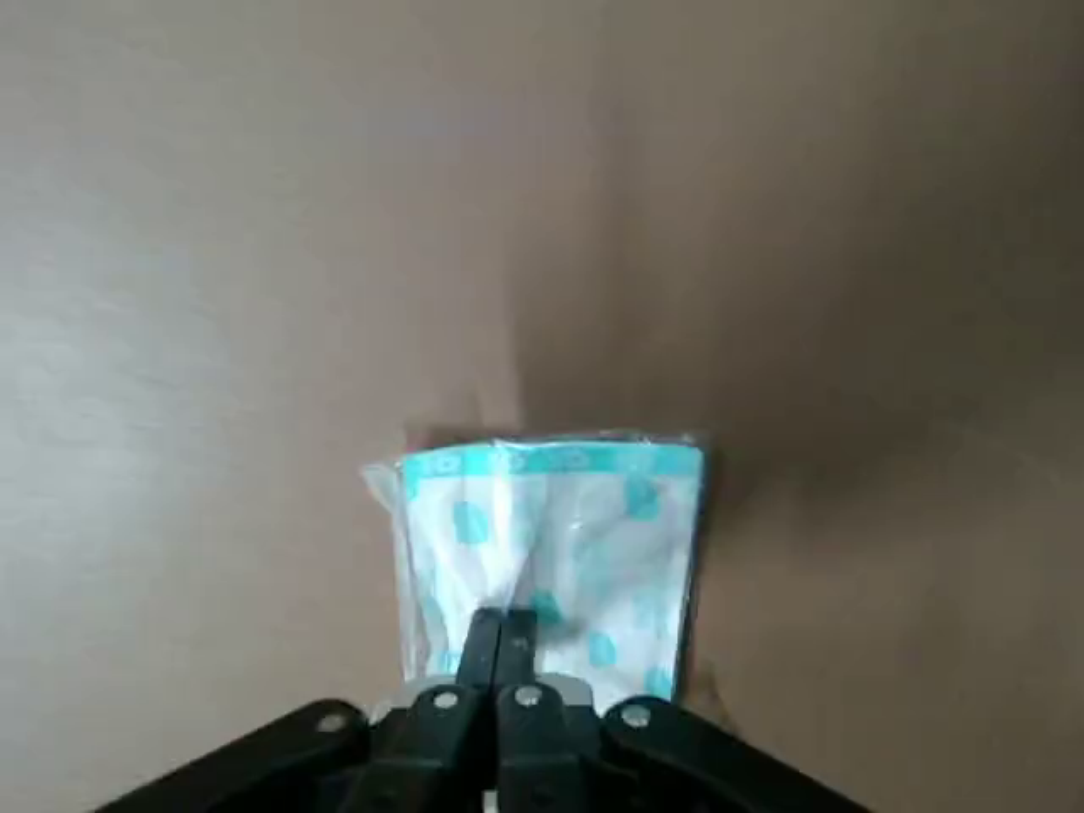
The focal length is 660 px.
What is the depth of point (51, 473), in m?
0.139
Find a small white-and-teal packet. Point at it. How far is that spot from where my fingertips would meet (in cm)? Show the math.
Where the fingertips would meet: at (508, 639), depth ≈ 15.6 cm
Small white-and-teal packet: at (569, 529), depth ≈ 14.5 cm
Forward = object depth − fingertip depth = 14.5 − 15.6 = -1.1 cm
Right of the fingertips ≈ 1.4 cm
Down from the fingertips ≈ -2.8 cm
Total distance = √(forward² + right² + down²) = √((-1.1)² + 1.4² + (-2.8)²) = 3.3 cm
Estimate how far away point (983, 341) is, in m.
0.131
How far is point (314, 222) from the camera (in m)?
0.118
